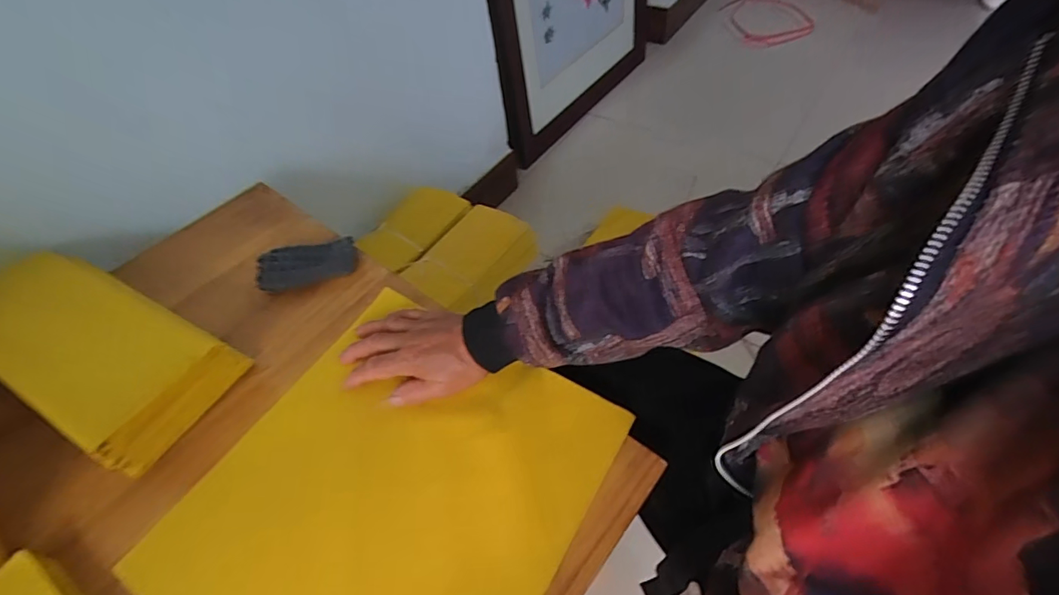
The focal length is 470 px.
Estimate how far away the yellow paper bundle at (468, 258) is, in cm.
84.9
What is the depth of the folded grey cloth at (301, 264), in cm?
55.2
